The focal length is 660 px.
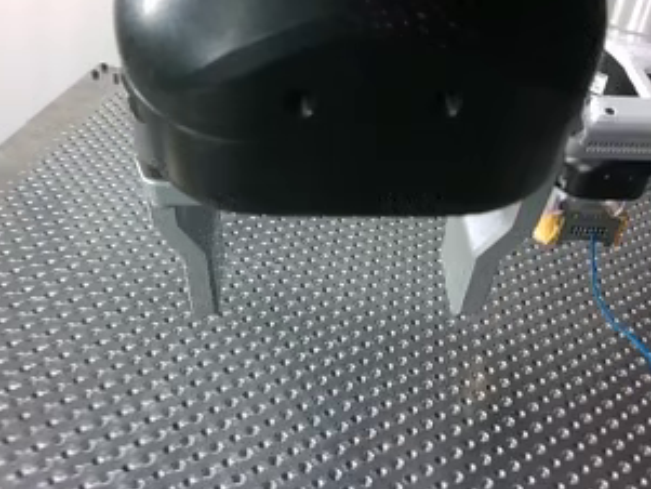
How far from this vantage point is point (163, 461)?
0.41 meters

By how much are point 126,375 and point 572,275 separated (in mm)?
436

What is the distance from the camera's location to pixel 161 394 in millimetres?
459

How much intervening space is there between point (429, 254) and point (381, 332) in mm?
135

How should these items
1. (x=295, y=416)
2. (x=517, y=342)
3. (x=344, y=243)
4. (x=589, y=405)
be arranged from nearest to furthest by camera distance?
(x=295, y=416) → (x=589, y=405) → (x=517, y=342) → (x=344, y=243)

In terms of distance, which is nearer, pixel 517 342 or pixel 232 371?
pixel 232 371

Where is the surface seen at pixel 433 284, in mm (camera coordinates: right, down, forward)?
(100, 37, 616)

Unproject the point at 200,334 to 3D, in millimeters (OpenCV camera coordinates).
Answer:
(-100, 71, 515)

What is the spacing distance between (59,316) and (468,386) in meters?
0.33

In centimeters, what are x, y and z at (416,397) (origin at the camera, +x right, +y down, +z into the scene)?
(6.8, 11.5, 49.5)

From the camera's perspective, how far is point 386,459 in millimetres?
444

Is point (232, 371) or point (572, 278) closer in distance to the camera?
point (232, 371)

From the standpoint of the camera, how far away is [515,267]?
658mm

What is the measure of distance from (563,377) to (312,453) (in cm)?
22.5

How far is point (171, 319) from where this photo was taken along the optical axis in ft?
1.72

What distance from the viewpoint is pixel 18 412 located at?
1.401ft

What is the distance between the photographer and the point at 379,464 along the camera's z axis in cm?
44.1

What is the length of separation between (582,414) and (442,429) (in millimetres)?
116

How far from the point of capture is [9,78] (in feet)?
5.12

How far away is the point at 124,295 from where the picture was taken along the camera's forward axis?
0.54 meters

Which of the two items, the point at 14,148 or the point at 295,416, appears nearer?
the point at 295,416

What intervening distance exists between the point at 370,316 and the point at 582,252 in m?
0.27

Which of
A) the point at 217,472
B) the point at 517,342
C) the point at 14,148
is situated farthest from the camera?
the point at 14,148
